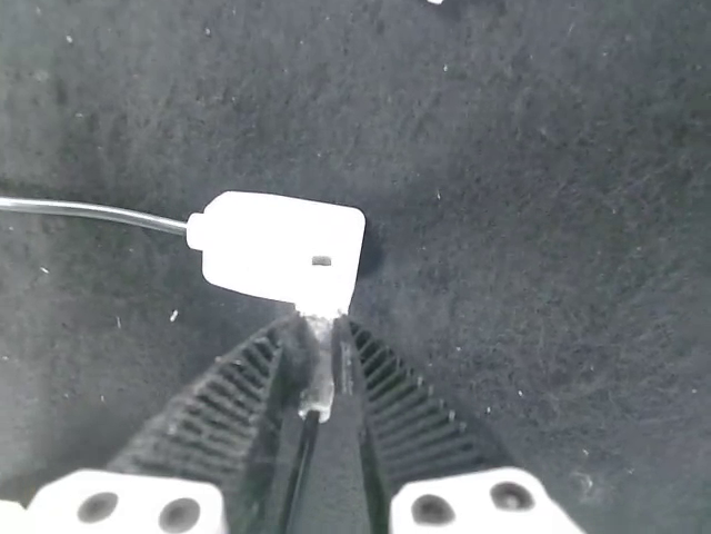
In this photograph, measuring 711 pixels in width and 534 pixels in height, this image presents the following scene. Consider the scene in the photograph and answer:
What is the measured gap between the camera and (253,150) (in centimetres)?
16.1

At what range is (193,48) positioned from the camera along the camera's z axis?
150 mm

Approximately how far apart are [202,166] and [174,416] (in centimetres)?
9.5

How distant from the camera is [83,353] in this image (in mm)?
199

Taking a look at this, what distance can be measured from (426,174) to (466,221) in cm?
2.1

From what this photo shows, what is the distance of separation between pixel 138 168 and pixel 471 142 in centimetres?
10.8

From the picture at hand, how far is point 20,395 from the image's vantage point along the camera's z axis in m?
0.210

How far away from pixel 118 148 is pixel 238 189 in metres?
0.040

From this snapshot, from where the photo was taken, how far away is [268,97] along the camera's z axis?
154 millimetres

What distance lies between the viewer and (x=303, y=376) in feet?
0.424

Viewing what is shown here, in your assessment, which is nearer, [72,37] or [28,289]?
[72,37]

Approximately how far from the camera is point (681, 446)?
192mm

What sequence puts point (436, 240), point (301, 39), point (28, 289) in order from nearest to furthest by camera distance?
point (301, 39), point (436, 240), point (28, 289)

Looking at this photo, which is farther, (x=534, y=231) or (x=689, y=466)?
(x=689, y=466)

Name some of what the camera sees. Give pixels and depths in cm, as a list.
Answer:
- small white plug (319, 374): 13.0 cm
- white outlet block (282, 249): 15.0 cm

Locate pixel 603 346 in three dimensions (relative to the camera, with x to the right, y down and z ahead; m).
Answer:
(0.089, 0.031, 0.178)

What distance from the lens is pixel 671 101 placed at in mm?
145

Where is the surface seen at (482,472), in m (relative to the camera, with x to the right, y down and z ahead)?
(0.021, 0.033, 0.080)
